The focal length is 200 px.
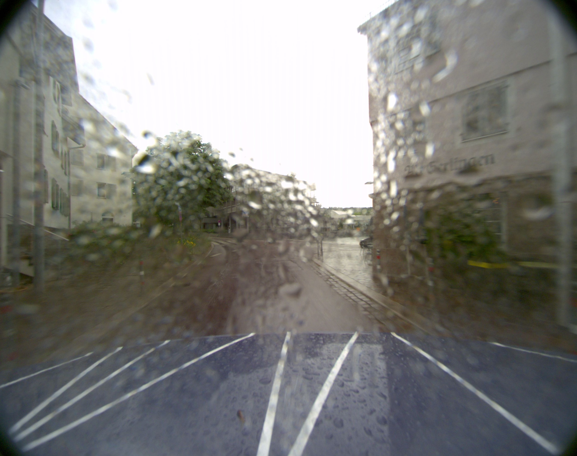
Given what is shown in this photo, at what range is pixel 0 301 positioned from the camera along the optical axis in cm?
404

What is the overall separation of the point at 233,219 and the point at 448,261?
2092 inches

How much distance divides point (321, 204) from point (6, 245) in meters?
33.2

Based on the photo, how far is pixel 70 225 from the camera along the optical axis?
26.4 ft

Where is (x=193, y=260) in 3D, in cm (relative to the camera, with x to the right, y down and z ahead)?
(-515, 162, 1090)

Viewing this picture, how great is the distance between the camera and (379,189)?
6.58 metres

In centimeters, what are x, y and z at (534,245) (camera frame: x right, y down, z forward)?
(542, 33, 449)

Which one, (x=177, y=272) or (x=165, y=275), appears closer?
(x=165, y=275)

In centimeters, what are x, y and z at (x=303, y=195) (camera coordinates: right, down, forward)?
(358, -925, 5423)

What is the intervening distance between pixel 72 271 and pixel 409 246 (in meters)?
11.2

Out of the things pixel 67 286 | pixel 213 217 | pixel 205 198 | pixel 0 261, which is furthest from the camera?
pixel 213 217

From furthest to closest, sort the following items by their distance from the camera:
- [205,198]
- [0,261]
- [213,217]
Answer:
1. [213,217]
2. [205,198]
3. [0,261]

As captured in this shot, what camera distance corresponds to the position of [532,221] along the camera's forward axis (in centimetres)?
451

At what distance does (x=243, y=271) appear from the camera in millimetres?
8483

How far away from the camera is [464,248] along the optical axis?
4435 millimetres

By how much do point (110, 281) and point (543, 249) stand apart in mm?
11695

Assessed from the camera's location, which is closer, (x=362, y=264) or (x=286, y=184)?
(x=362, y=264)

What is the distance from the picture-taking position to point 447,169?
5.45 meters

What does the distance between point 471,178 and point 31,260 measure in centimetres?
1220

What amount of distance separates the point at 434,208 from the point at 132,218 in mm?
28308

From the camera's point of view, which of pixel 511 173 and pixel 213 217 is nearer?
pixel 511 173

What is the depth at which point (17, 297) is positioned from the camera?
14.1 ft

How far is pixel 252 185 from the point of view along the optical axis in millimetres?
44369
